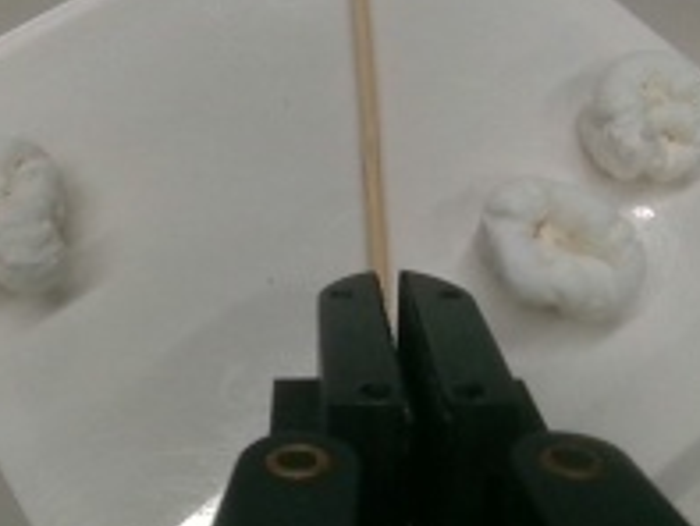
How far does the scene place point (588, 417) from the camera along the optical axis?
4.43 inches

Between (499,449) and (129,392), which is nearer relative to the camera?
(499,449)

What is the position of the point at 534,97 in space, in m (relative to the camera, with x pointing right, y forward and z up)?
(0.032, 0.138, 0.029)

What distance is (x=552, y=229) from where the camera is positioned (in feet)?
0.37

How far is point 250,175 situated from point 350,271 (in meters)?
0.03

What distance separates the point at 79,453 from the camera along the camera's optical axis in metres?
0.11

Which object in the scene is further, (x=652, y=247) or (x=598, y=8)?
(x=598, y=8)

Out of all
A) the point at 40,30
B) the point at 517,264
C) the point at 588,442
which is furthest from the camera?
the point at 40,30

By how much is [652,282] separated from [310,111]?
6.3 cm

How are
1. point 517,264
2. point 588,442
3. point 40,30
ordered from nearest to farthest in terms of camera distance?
1. point 588,442
2. point 517,264
3. point 40,30

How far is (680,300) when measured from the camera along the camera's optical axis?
12.1 centimetres

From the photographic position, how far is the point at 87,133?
0.13 meters

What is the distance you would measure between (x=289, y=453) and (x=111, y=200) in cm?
7.4

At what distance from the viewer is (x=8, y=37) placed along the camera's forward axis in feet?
0.47

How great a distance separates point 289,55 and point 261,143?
0.02 m

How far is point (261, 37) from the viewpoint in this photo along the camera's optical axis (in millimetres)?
144

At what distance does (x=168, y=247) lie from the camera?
124 mm

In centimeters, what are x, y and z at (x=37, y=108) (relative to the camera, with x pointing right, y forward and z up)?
(-5.6, 13.6, 2.8)

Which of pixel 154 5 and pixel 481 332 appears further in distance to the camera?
pixel 154 5

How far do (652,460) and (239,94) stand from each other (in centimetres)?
9.0

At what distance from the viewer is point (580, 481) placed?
0.06 m

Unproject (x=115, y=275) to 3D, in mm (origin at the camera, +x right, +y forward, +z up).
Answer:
(-37, 121, -2)

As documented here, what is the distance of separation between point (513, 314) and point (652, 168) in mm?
33
